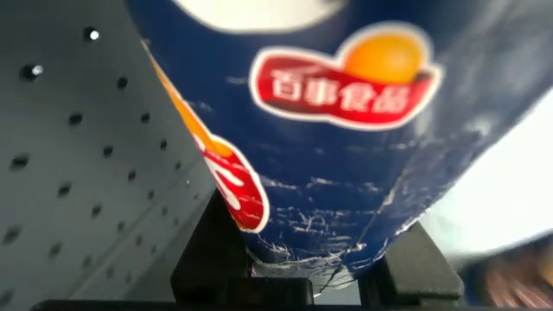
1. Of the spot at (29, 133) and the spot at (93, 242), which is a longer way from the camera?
the spot at (93, 242)
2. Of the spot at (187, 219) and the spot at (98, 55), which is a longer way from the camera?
the spot at (187, 219)
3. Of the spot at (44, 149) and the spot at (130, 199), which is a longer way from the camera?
the spot at (130, 199)
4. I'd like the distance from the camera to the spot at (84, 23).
around 101 mm
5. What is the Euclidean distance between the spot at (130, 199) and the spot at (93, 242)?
around 28 mm
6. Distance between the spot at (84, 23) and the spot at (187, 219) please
around 162 mm
